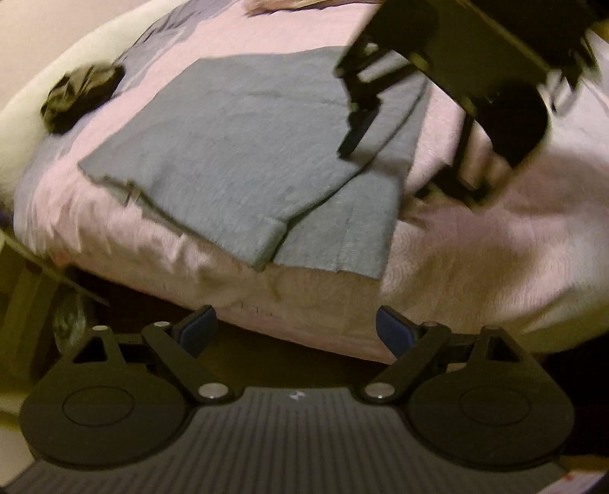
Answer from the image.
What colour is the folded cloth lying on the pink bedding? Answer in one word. Grey
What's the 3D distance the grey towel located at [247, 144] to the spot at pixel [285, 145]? ~40 mm
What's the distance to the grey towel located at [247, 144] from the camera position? ~259 mm
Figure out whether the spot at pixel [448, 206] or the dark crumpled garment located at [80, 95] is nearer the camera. The spot at pixel [448, 206]
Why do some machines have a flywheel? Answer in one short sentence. A flywheel stores rotational energy and helps keep the machine's speed steady.
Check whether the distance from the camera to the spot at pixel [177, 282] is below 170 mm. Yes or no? No
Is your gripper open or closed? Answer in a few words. It is open.
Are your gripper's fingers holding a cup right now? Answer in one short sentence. No, there is no cup between the fingers.
